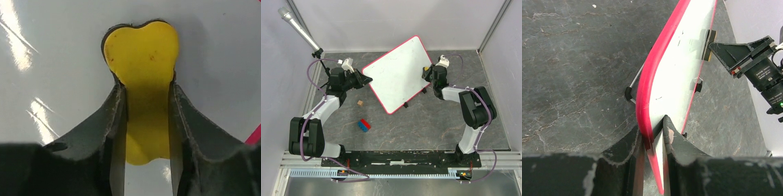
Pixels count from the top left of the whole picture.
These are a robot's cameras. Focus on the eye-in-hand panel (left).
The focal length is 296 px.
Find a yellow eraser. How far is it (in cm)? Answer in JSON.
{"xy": [143, 60], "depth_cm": 14.1}
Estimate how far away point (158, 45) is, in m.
0.141
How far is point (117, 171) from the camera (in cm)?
8.5
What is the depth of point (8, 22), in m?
0.150
